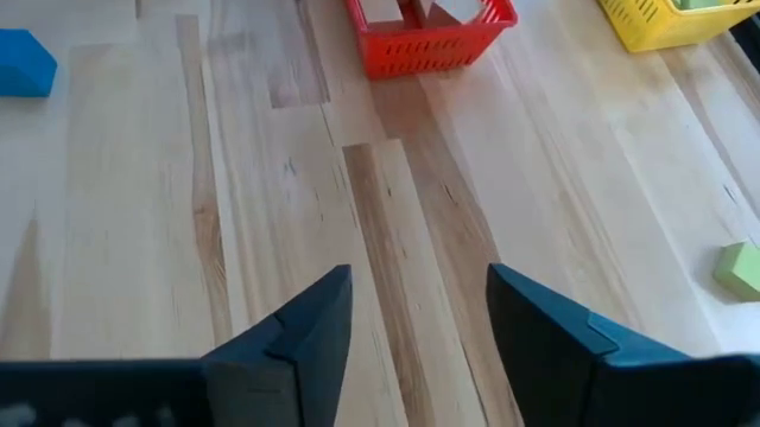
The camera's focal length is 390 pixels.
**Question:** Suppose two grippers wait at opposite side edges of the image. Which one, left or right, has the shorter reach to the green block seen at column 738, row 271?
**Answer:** right

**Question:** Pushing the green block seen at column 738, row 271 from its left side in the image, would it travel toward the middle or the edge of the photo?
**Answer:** the edge

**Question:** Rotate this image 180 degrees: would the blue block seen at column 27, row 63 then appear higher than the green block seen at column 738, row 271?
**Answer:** no

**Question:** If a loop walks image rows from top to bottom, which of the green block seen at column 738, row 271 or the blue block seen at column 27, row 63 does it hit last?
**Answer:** the green block

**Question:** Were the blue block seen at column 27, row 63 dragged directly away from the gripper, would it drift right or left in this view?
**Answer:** left

